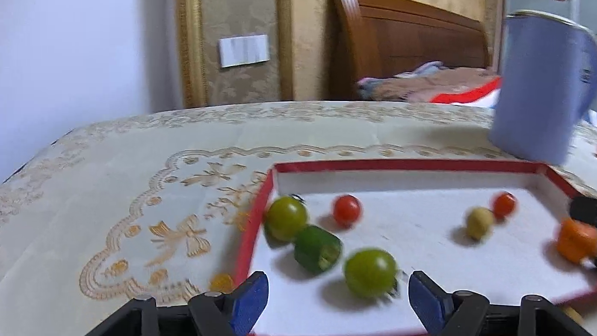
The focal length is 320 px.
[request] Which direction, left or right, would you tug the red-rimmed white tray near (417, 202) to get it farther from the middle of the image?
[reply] right
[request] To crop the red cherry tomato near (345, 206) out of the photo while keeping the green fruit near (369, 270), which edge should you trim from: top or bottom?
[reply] top
